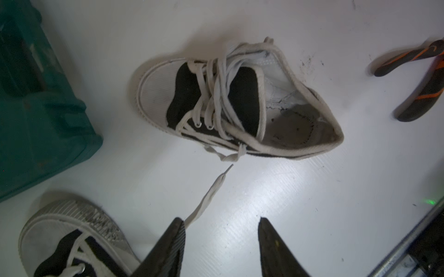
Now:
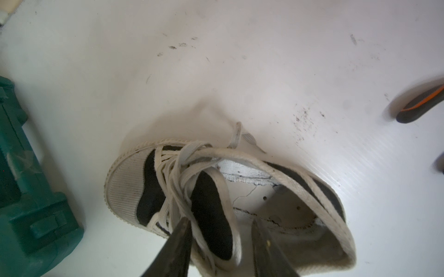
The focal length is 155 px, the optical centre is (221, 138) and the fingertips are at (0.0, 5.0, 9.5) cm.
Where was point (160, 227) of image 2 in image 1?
[192, 124]
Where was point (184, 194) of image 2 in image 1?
[227, 79]
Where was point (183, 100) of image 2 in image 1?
[209, 30]
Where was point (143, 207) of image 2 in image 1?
[172, 110]
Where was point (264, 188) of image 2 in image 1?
[273, 112]
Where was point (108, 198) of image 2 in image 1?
[140, 99]
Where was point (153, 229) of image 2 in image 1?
[183, 127]
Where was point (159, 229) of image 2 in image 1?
[190, 126]
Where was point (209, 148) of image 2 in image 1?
[253, 44]
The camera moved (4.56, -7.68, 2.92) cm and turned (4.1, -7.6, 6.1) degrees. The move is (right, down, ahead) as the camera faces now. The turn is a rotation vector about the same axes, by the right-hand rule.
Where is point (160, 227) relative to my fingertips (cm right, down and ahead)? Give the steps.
Match in image 1: (192, 124)
Lens distortion: small, but non-square pixels can throw off triangulation
Estimated depth: about 14.7 cm
Right of the camera: about -5.8 cm
Down from the camera: about 8.0 cm
From the fingertips = (right, down, depth) - fingertips = (-5.8, 8.0, 14.7) - (0.0, 5.0, 9.5) = (-5.8, 3.0, 5.2) cm
Between the fingers? no
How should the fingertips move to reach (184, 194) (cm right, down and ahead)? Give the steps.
Match in image 1: (227, 79)
Lens distortion: small
With the camera's turn undone = (227, 79) rotated by (-4.1, 7.6, -6.1) degrees = (242, 89)
Shift in y = 89 - 194 = -105 px
Pixels from centre = 89 - 138 = -49 px
Depth = (focal length * move down - pixels from centre * move ahead) / shift = (155 * (-7.68) - (-49) * 2.92) / (-105) = (-1190.4 - (-143.08)) / (-105) = -1047.32 / (-105) = 10.0 cm
Right of the camera: about -2.4 cm
Down from the camera: about 3.4 cm
From the fingertips = (right, down, depth) - fingertips = (-2.4, 3.4, 10.0) - (0.0, 5.0, 9.5) = (-2.4, -1.6, 0.5) cm
Between the fingers? maybe
